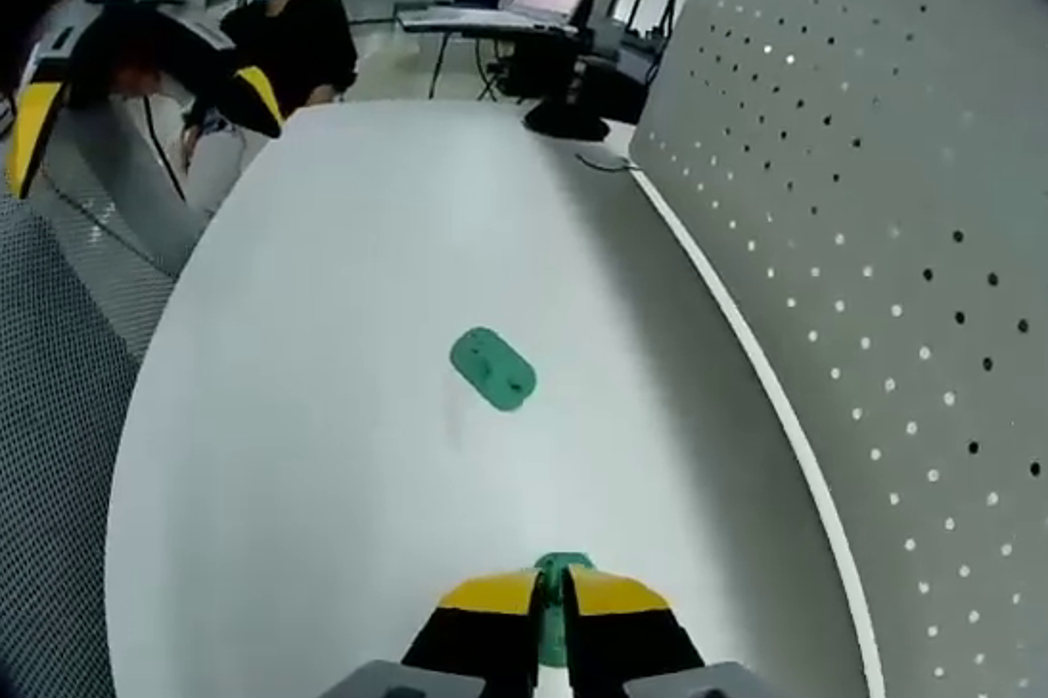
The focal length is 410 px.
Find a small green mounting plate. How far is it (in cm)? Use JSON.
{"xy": [491, 367], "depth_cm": 18.4}
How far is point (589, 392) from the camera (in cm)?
19.8
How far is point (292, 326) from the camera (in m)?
0.179
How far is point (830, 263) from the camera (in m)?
0.177
